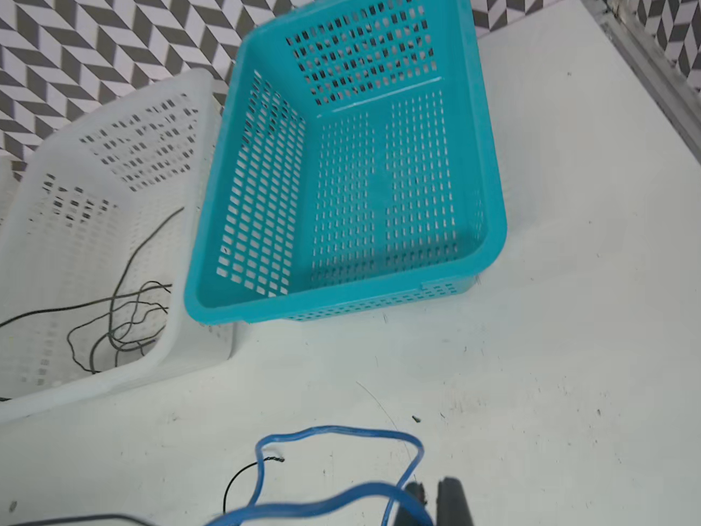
the surface at (330, 279) range from camera - 16 inches
the surface at (185, 1) range from camera - 19 inches
the surface at (361, 134) range from camera - 20 inches
the surface at (430, 66) range from camera - 19 inches
the surface at (509, 441) range from camera - 10 inches
the surface at (221, 488) range from camera - 15 inches
estimated depth of the surface at (503, 62) - 19 inches
3D dist the surface at (430, 66) to the surface at (221, 488) - 20 inches
